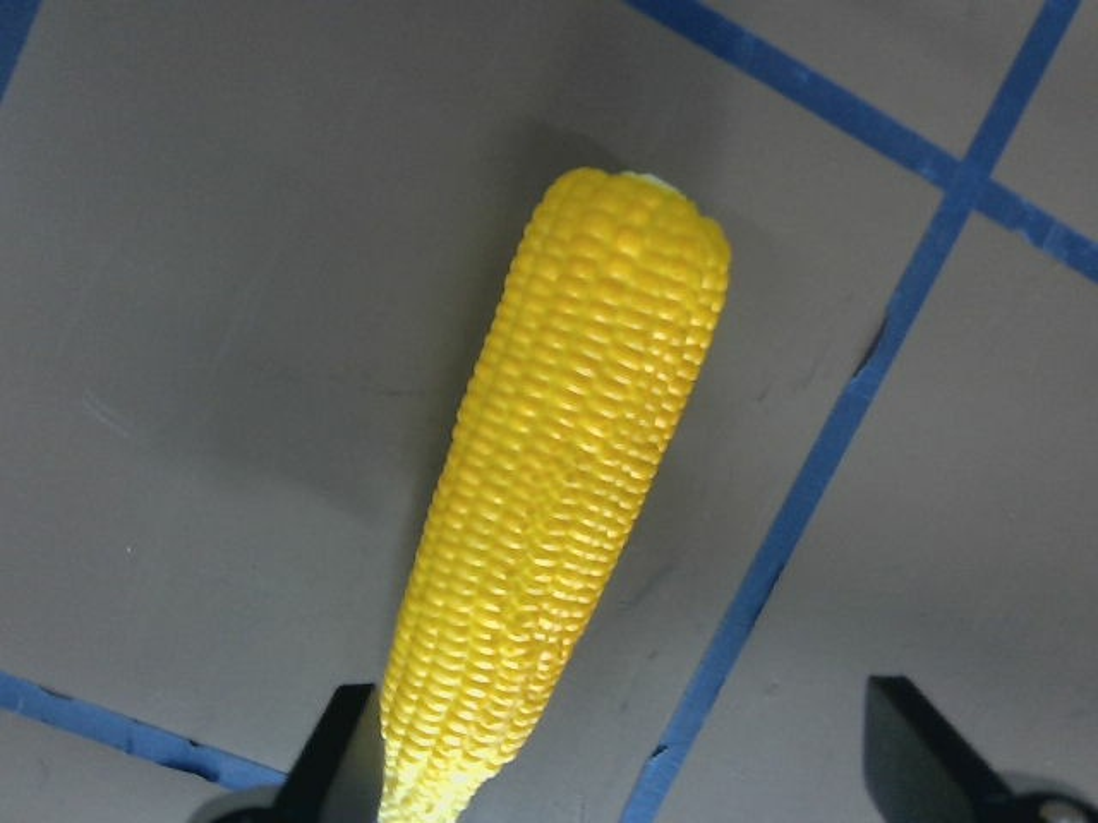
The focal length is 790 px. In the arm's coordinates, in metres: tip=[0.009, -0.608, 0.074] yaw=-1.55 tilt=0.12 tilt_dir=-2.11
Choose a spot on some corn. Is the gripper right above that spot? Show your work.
Corn: at (601, 335)
Going straight down, the gripper lands at: (590, 628)
Gap right in the image ~ 0.001 m
Gap up in the image ~ 0.071 m
Image right, in the arm's axes = (cos(yaw), sin(yaw)) = (cos(-1.55), sin(-1.55)) = (0.021, -1.000)
Image up, in the arm's axes = (-sin(yaw), cos(yaw)) = (1.000, 0.021)
Move = gap right * image right + gap up * image up = 0.001 * (0.021, -1.000) + 0.071 * (1.000, 0.021) = (0.071, 0.000) m
Goal = tip + move = (0.009, -0.608) + (0.071, 0.000) = (0.080, -0.608) m
Length of the move = sqrt(0.071**2 + 0.000**2) = 0.071 m
Lined up (within 0.02 m)? 0.071 >= 0.02, so no
